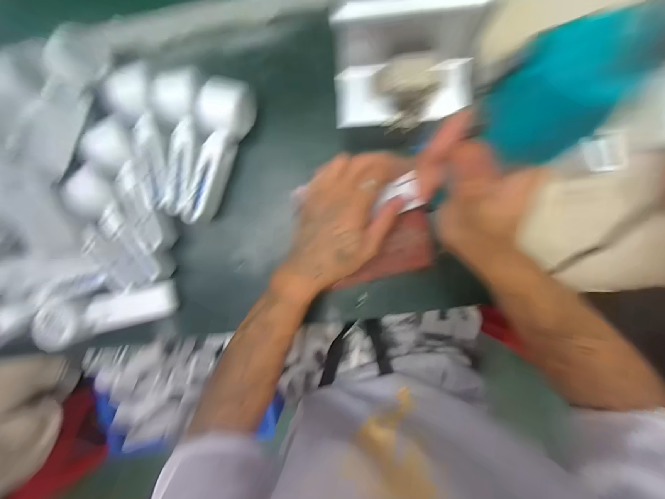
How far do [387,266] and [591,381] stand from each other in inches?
8.52

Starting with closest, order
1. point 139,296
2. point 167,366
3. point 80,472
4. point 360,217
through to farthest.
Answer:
point 360,217, point 139,296, point 167,366, point 80,472

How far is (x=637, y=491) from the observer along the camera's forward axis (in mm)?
200

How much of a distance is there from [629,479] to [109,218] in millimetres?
555

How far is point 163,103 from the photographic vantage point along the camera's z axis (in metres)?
0.32

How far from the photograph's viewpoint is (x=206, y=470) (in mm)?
284

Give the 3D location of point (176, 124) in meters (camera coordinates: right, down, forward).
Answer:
(-0.183, -0.147, 0.332)

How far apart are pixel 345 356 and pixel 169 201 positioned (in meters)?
0.37

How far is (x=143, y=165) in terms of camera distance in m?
0.35

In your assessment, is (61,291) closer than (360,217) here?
No

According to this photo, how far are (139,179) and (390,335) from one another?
0.46m

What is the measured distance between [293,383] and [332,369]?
95mm

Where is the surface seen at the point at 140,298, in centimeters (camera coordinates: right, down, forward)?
(-25.4, 6.6, 37.2)

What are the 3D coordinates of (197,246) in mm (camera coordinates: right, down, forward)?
(-182, -4, 381)

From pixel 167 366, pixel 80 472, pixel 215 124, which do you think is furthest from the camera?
pixel 80 472

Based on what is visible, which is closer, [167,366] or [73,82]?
[73,82]

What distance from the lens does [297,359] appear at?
21.76 inches

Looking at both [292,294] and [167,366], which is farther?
[167,366]

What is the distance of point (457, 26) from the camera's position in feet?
0.80

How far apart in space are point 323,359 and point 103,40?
577 mm

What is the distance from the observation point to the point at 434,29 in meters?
0.26

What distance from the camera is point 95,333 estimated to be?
379mm

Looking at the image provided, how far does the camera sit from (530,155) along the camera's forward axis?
0.14 meters
